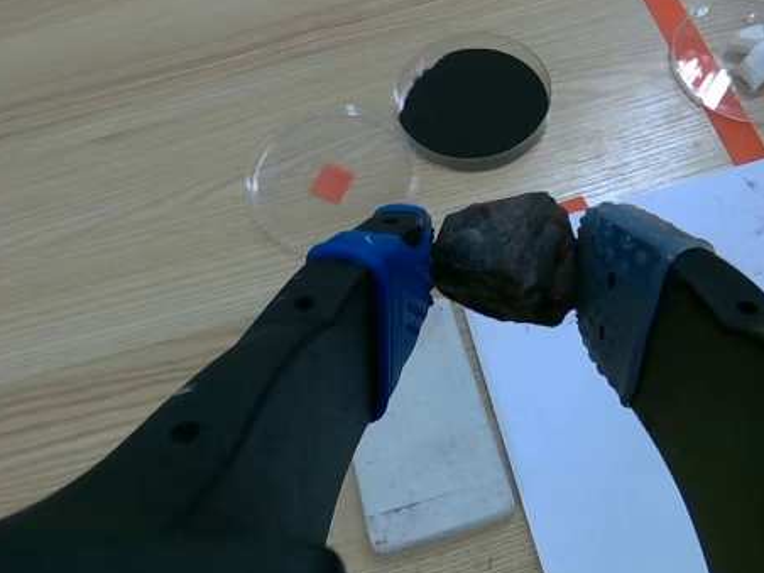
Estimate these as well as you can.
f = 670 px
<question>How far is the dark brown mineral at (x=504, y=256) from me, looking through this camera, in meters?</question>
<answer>~0.139 m</answer>
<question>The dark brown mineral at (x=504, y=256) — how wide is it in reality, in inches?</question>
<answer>~1.2 in</answer>
